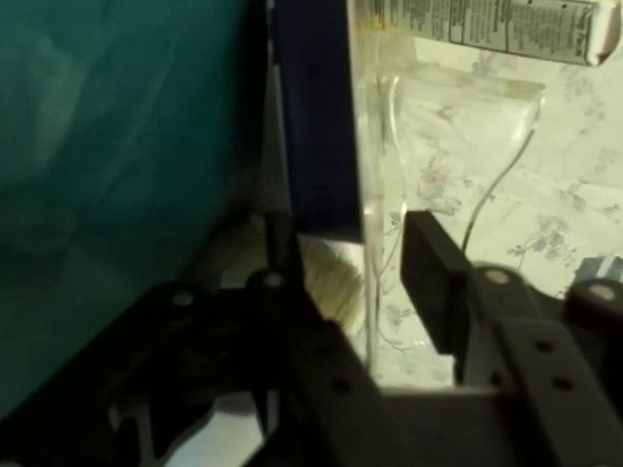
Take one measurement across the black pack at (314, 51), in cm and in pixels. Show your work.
Physical span ≈ 2.0 cm
Edges: (270, 54), (349, 49)
Apparent span = sqrt((349 - 270)^2 + (54 - 49)^2) = 79 px
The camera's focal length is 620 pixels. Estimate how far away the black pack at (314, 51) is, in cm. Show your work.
Depth = focal length * physical span / apparent span = 620 * 2.0 / 79 = 15.7 cm
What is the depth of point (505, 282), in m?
0.125
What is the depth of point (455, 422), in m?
0.089
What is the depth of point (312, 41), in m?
0.146
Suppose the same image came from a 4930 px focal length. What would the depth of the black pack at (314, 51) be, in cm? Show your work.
Depth = focal length * physical span / apparent span = 4930 * 2.0 / 79 = 124.8 cm
